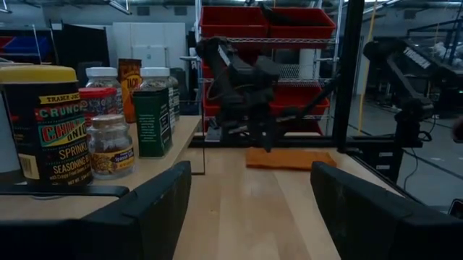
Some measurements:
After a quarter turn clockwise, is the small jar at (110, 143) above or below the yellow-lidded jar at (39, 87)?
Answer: below
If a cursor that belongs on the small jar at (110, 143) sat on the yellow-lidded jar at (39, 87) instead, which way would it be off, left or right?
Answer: left
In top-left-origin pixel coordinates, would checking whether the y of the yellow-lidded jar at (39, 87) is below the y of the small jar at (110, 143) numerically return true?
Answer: yes
